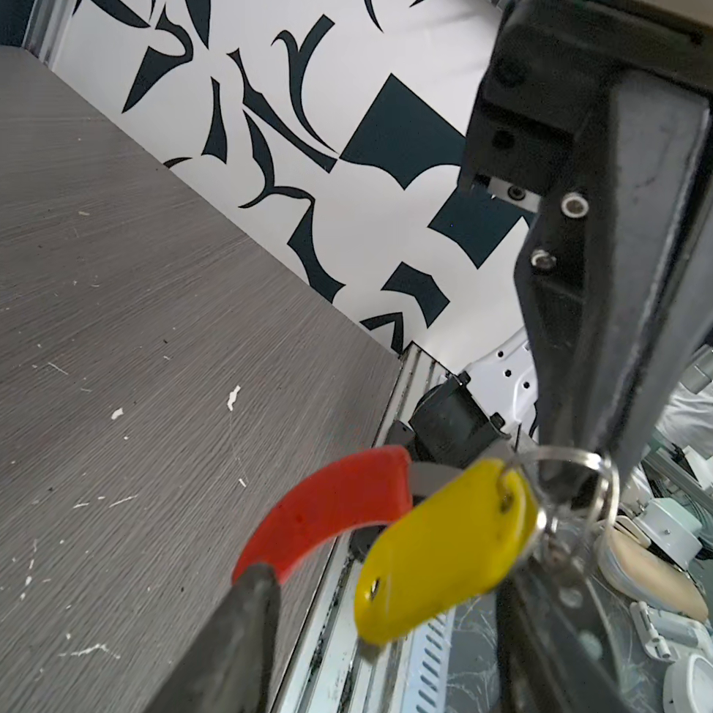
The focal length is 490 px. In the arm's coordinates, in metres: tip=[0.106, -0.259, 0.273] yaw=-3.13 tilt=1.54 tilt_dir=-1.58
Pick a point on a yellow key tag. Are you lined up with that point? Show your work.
Yellow key tag: pixel (430, 541)
Spot straight below the gripper: below the image
Gap right in the image ≈ 0.000 m
Gap up in the image ≈ 0.000 m
Image right, in the arm's axes = (cos(yaw), sin(yaw)) = (cos(-3.13), sin(-3.13)) = (-1.000, -0.012)
Image up, in the arm's axes = (-sin(yaw), cos(yaw)) = (0.012, -1.000)
Move = gap right · image right + gap up · image up = 0.000 · (-1.000, -0.012) + 0.000 · (0.012, -1.000) = (0.000, 0.000) m
Target = tip + move = (0.106, -0.259) + (0.000, 0.000) = (0.106, -0.259) m
Distance to move = √(0.000² + 0.000²) = 0.000 m
Lined up (within 0.02 m)? 0.000 < 0.02, so yes
